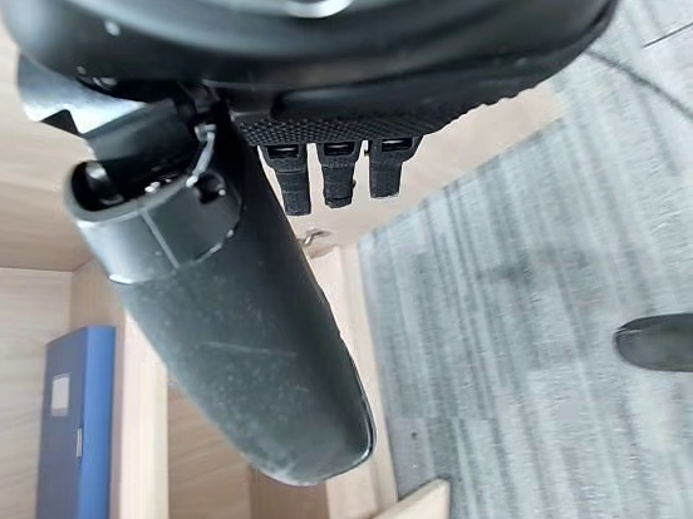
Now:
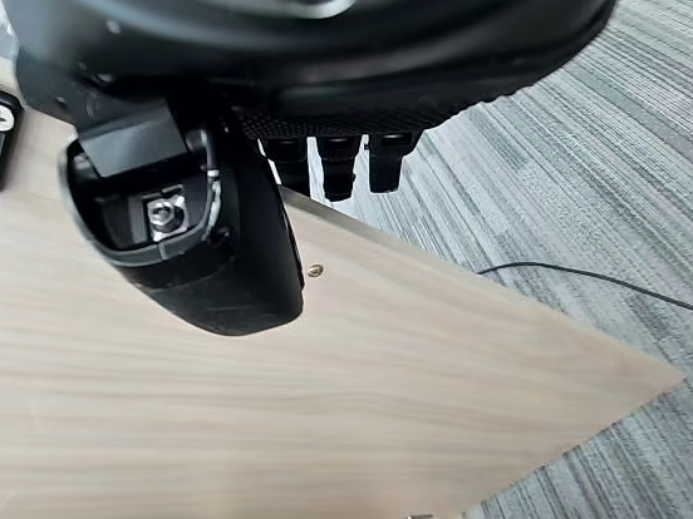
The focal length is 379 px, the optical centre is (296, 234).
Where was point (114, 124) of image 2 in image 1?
moved
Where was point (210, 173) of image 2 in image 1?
moved
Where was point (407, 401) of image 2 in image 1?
hidden
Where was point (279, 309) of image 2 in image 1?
on the gripper
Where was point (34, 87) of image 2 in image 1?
on the gripper
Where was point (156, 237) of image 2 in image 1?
moved
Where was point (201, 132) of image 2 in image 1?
moved
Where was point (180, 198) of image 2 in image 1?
moved
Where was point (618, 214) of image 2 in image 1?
hidden
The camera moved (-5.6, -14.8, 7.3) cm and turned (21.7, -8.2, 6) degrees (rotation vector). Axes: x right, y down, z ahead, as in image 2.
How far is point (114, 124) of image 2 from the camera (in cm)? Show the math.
Match in image 1: it moved, so can't triangulate
Depth: about 5.8 cm
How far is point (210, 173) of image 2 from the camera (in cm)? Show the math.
Match in image 1: it moved, so can't triangulate
Depth: about 5.9 cm
